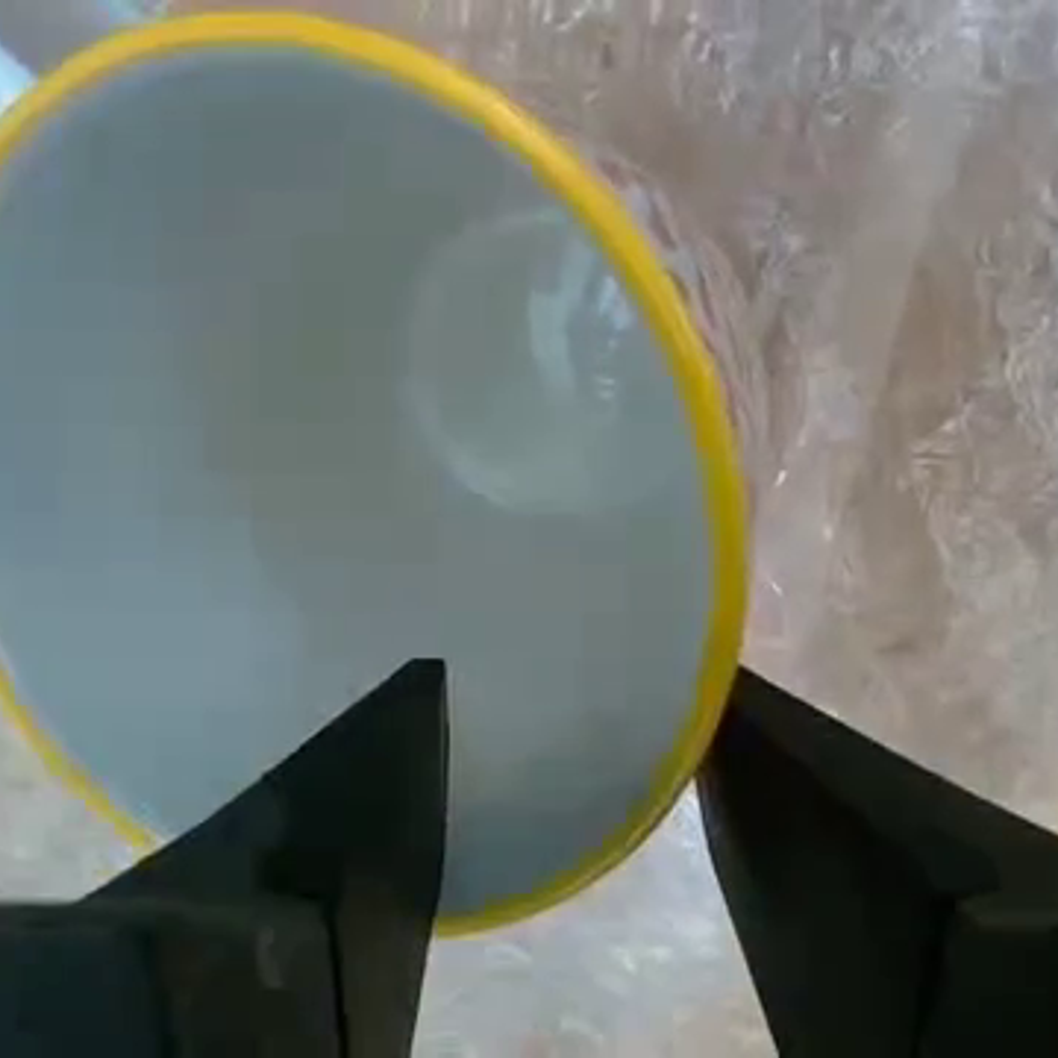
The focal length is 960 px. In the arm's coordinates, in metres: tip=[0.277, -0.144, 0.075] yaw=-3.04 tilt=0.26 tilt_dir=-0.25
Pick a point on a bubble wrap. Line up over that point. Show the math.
Bubble wrap: pixel (1056, 207)
Where the gripper would land: (650, 529)
Error right in the image ≈ 0.064 m
Error up in the image ≈ 0.059 m
Image right, in the arm's axes = (cos(yaw), sin(yaw)) = (cos(-3.04), sin(-3.04)) = (-0.995, -0.101)
Image up, in the arm's axes = (-sin(yaw), cos(yaw)) = (0.101, -0.995)
Move = error right × image right + error up × image up = 0.064 × (-0.995, -0.101) + 0.059 × (0.101, -0.995) = (-0.058, -0.065) m
Goal = tip + move = (0.277, -0.144) + (-0.058, -0.065) = (0.219, -0.209) m
Distance to move = √((-0.058)² + (-0.065)²) = 0.087 m
Lined up before moving (within 0.02 m)? 0.087 ≥ 0.02, so no
